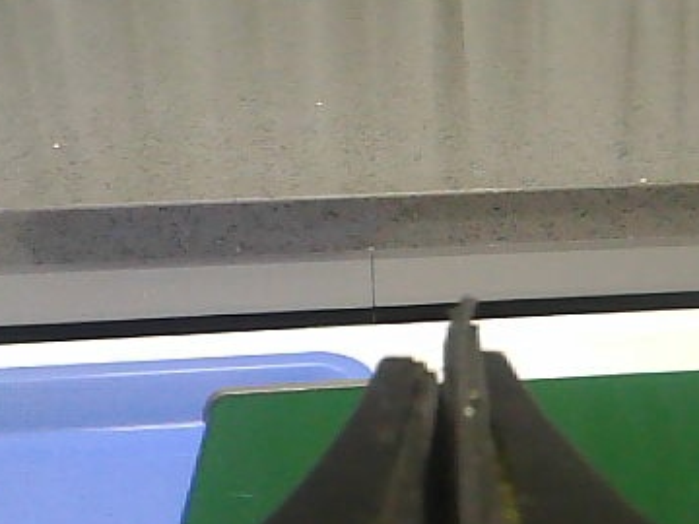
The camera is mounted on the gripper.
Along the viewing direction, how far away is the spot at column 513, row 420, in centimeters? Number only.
9.3
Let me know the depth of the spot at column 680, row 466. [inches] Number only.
15.3
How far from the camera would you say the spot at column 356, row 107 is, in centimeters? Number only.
72.6
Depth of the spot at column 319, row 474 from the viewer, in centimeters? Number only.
8.6
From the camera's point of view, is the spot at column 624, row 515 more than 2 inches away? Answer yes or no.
yes
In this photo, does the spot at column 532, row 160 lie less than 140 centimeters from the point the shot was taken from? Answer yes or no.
yes
